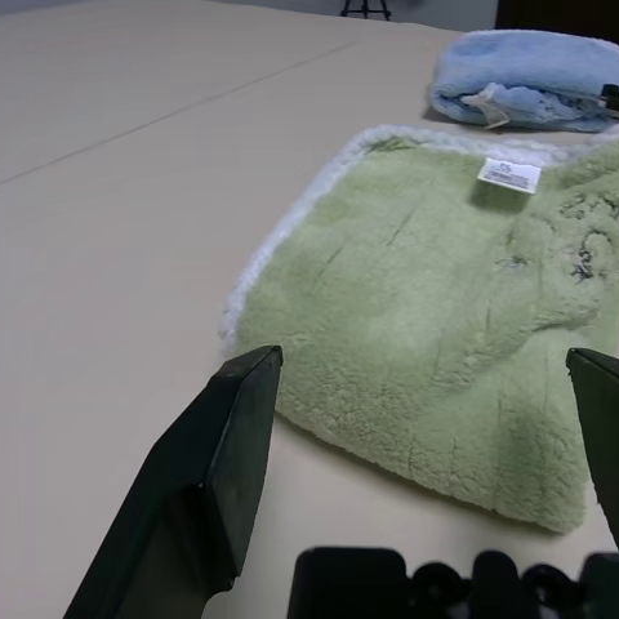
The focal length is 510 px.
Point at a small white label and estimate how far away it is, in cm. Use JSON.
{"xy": [510, 174], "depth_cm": 21.9}
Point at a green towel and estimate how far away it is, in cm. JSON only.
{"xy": [426, 293], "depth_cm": 18.2}
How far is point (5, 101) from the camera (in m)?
0.469
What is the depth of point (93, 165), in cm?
36.7
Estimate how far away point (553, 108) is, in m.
0.403
